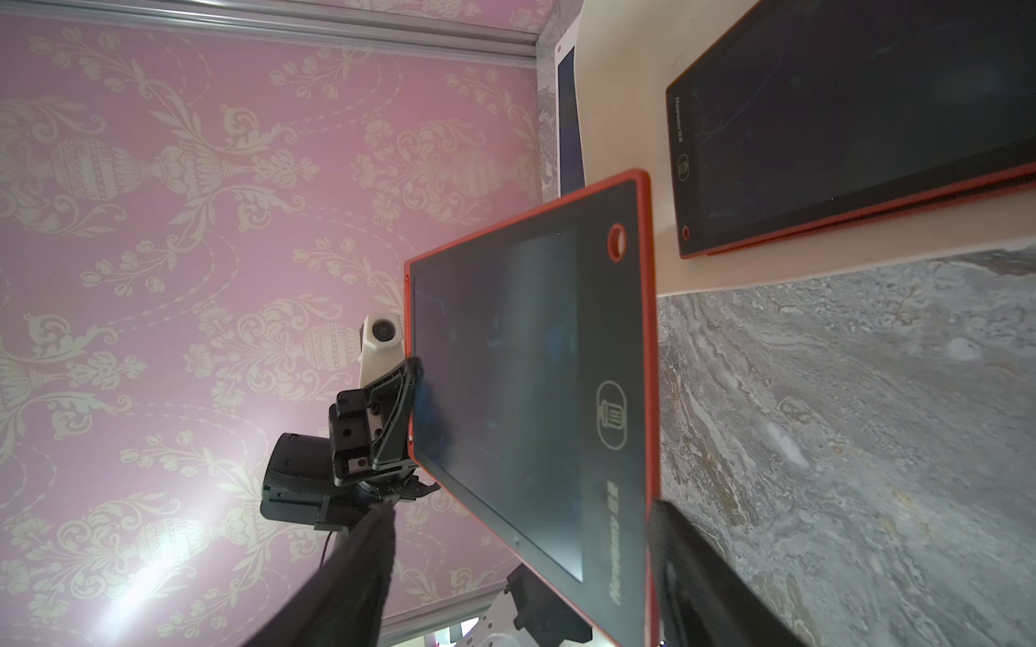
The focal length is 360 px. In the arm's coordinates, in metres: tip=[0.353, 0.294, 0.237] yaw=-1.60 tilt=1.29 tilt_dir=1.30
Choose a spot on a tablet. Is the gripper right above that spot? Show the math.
Tablet: at (530, 302)
Going straight down, the gripper lands at: (1012, 410)
Offset right in the picture ≈ -0.076 m
Offset up in the picture ≈ 0.040 m
Picture right, in the arm's axes = (cos(yaw), sin(yaw)) = (cos(-1.60), sin(-1.60)) = (-0.029, -1.000)
Picture up, in the arm's axes = (-sin(yaw), cos(yaw)) = (1.000, -0.029)
Move = offset right * picture right + offset up * picture up = -0.076 * (-0.029, -1.000) + 0.040 * (1.000, -0.029) = (0.042, 0.075) m
New position = tip + move = (0.353, 0.294) + (0.042, 0.075) = (0.395, 0.369) m
Length of the move = sqrt(0.042^2 + 0.075^2) = 0.086 m
Lined up (within 0.02 m)? 0.086 >= 0.02, so no
